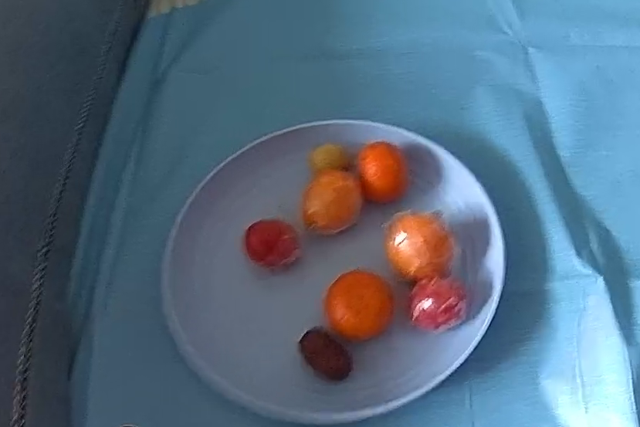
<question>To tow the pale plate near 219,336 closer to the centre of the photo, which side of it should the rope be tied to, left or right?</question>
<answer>right</answer>
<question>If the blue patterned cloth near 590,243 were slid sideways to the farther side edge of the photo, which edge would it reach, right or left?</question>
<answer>left</answer>
